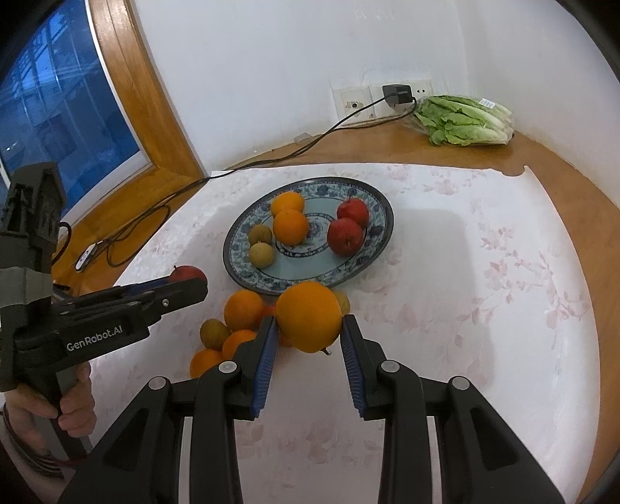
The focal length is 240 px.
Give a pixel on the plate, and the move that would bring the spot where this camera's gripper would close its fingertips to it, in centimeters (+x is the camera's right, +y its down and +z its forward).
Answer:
(372, 256), offset (5.0, -4.1, 6.2)

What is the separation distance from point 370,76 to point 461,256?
472mm

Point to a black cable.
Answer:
[289,156]

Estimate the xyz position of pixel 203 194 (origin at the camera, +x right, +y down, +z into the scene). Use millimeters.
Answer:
(-200, -125, 408)

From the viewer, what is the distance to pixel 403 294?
0.577 ft

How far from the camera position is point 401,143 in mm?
371

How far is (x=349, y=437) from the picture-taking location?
0.383 ft

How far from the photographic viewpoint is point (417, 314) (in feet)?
0.528

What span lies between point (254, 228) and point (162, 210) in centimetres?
34.8

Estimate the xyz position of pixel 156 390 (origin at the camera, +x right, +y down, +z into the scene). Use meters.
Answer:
(-0.051, 0.043, 0.059)

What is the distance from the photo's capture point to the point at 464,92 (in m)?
0.434

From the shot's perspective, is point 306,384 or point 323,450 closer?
point 323,450

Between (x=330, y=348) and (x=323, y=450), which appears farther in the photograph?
(x=330, y=348)

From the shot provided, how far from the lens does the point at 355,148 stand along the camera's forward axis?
39.1 centimetres

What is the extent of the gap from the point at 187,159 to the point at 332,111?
340 mm

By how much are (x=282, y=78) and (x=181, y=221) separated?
35.2 cm

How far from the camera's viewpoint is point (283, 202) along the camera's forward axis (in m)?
0.248

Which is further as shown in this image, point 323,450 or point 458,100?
point 458,100

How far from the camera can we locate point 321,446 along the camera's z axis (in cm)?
11.6
